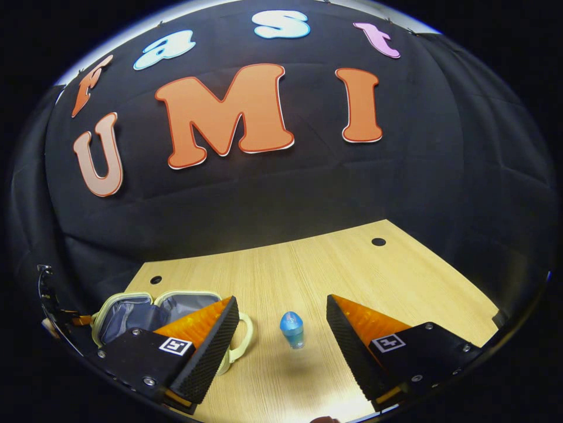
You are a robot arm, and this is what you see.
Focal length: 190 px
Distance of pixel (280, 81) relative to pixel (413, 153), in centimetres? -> ~56.1 cm
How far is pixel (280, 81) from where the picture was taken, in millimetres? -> ~388 mm
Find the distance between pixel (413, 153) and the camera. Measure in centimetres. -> ~57.0 cm
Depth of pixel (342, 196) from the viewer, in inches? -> ~24.4 in
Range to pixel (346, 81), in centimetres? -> ~40.6 cm
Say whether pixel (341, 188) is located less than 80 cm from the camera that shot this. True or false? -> True
